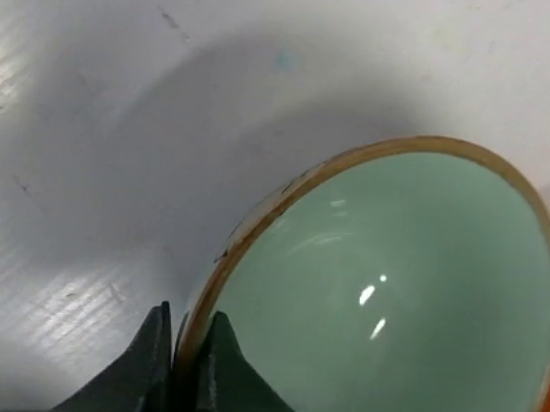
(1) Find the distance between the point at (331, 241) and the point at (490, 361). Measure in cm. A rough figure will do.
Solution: 6 cm
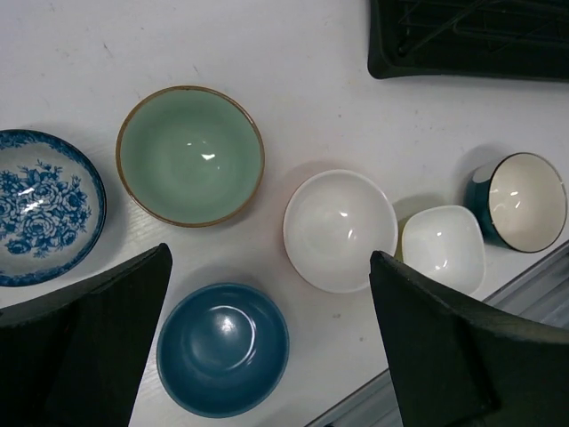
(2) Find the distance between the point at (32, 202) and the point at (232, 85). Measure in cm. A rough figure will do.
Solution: 21 cm
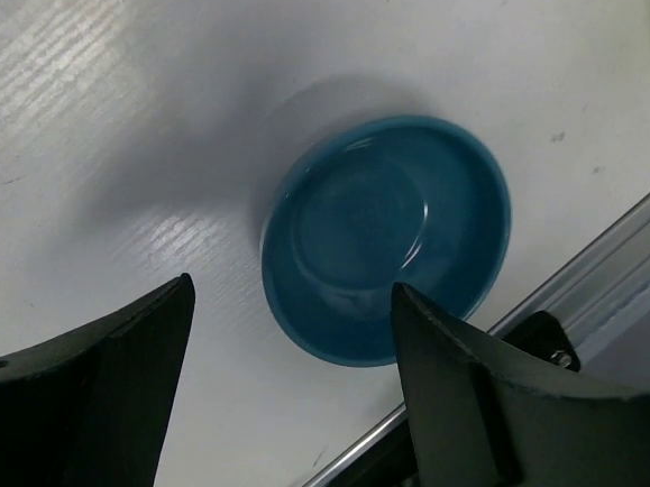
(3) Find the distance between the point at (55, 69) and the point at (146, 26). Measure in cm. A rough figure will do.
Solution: 4 cm
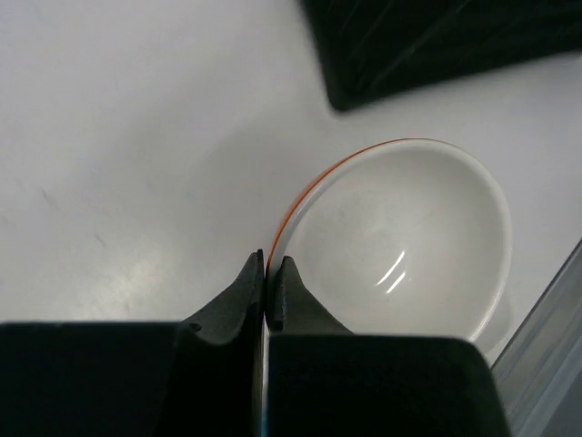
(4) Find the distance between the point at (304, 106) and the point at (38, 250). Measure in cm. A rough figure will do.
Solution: 29 cm
